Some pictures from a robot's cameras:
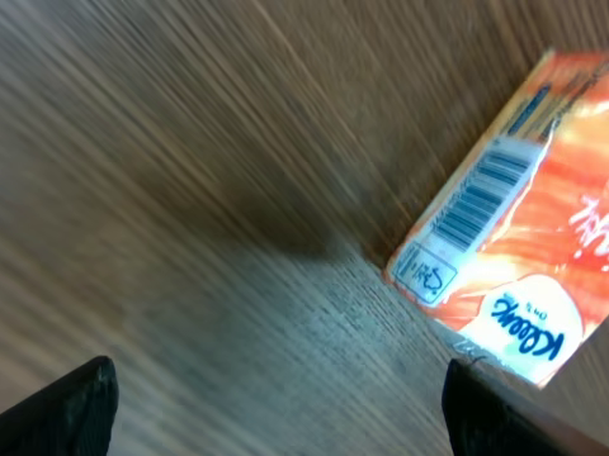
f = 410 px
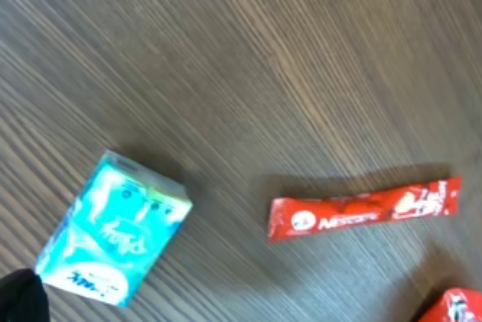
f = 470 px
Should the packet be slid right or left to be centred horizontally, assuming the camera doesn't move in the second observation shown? Right.
